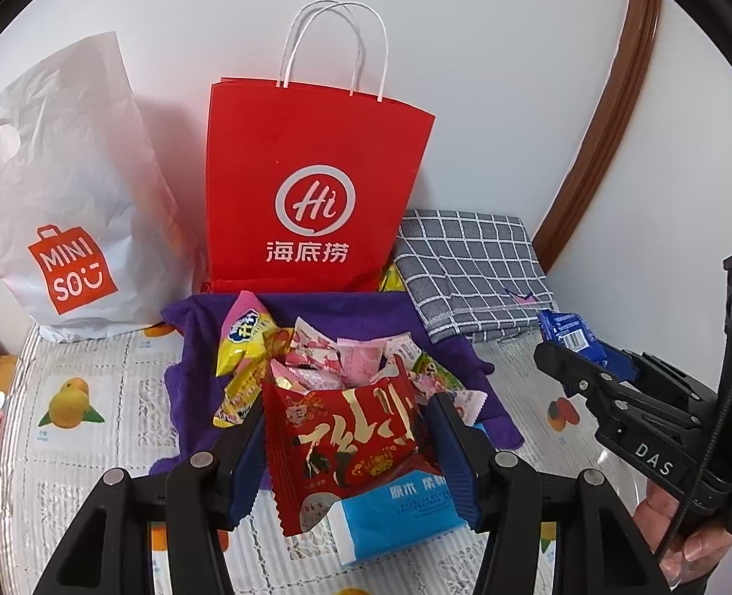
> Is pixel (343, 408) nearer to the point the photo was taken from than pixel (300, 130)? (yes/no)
Yes
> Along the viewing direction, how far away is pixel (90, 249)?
Around 0.21 metres
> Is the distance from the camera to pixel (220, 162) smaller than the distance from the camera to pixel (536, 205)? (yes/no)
Yes
